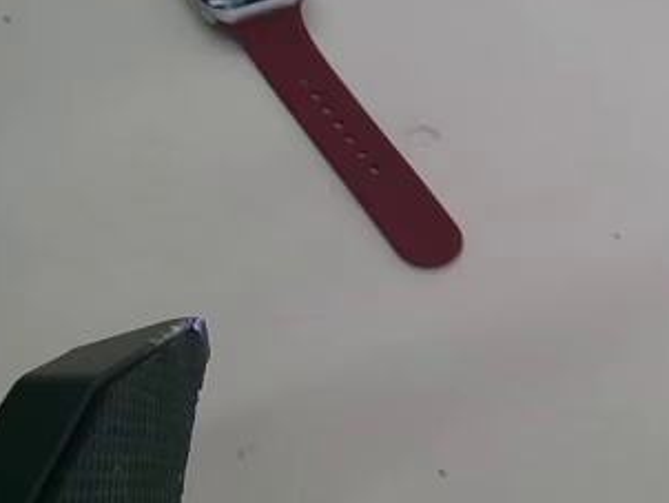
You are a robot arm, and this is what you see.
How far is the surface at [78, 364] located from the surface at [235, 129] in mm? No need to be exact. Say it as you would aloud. one hundred eighty millimetres
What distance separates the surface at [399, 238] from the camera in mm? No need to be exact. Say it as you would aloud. two hundred forty-one millimetres
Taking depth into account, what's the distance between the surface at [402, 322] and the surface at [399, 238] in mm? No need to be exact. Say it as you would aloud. twenty-seven millimetres
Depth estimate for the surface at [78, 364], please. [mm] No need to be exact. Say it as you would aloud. eighty-four millimetres
